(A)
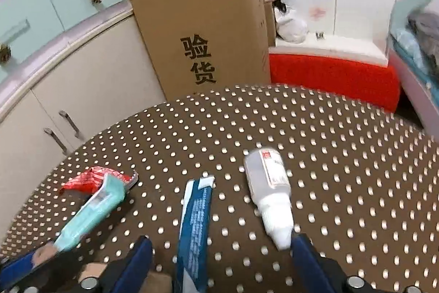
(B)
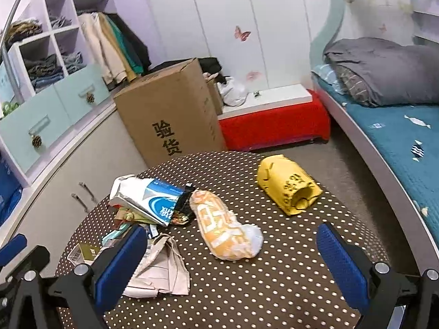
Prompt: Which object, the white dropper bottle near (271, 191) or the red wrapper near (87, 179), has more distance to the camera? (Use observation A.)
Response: the red wrapper

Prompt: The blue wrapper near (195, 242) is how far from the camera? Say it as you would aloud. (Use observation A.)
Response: thirteen centimetres

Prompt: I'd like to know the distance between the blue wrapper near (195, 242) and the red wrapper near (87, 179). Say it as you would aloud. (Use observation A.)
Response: ten centimetres

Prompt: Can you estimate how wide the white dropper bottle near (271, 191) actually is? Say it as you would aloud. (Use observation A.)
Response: two centimetres

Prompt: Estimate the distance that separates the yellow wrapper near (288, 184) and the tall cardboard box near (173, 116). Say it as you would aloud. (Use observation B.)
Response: ninety centimetres

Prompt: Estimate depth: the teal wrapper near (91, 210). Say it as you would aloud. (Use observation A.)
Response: twelve centimetres

